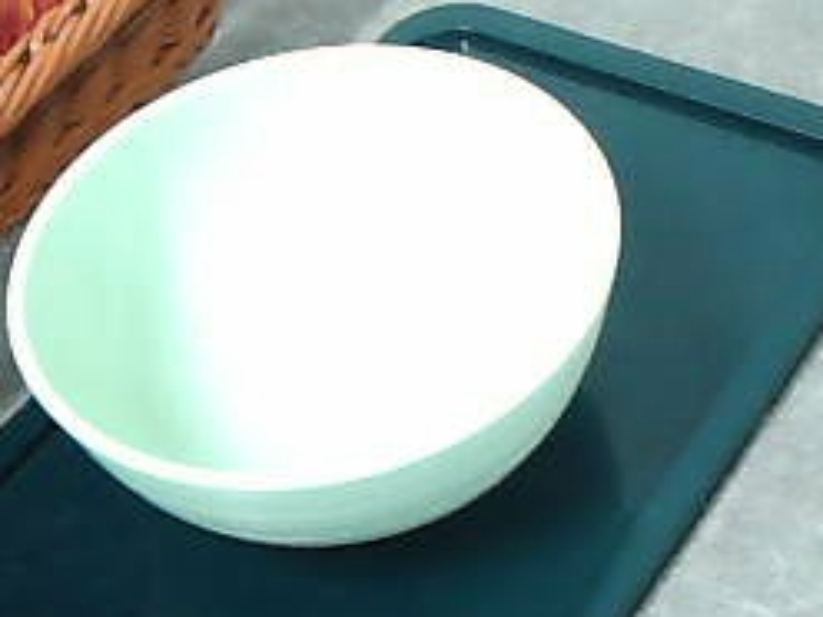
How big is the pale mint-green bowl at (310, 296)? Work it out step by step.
Actual size ≈ 12.5 cm
Edge pixels: (8, 293), (608, 293)
Size in the image = 608 - 8 = 600 px
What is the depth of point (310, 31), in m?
0.47
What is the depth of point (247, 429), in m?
0.35
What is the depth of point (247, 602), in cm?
34.5
